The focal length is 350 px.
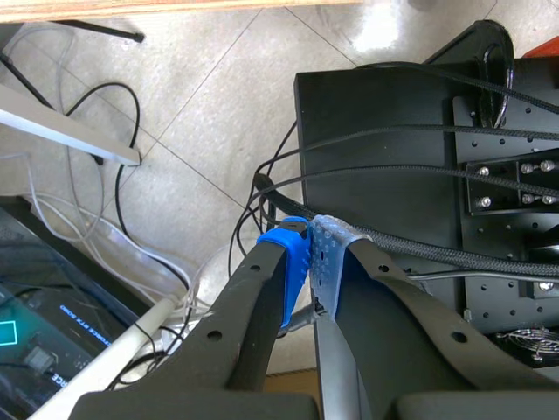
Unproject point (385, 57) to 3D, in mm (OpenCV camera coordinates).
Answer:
(250, -386, 822)

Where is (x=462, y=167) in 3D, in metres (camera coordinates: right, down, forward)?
(0.184, -0.050, 0.347)

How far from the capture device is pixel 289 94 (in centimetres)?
81.8

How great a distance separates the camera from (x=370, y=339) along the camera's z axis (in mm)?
87

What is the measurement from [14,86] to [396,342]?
3.336ft

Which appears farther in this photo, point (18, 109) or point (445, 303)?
point (18, 109)

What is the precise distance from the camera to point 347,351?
35.6cm

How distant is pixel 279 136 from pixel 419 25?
43.6cm

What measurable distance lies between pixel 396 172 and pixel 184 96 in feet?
2.041

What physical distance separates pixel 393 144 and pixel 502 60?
12.9cm

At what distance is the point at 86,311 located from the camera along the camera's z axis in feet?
2.337

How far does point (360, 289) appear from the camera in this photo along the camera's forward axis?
9.0 cm

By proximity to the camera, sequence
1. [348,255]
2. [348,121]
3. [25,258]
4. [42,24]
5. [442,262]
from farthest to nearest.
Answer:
[42,24], [25,258], [348,121], [442,262], [348,255]

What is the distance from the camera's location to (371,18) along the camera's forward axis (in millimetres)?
817

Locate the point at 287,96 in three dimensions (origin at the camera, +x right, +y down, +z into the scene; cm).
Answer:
(1.4, -28.7, 81.8)

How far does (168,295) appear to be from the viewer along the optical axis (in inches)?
32.11

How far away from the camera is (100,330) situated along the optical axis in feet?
2.302

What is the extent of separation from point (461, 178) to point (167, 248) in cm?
66.9

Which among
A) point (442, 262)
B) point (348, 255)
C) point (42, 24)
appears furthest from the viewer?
point (42, 24)

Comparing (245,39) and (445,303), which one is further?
(245,39)

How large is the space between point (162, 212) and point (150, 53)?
1.228ft

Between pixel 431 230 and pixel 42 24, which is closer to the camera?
pixel 431 230

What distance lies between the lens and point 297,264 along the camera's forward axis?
4.34 inches
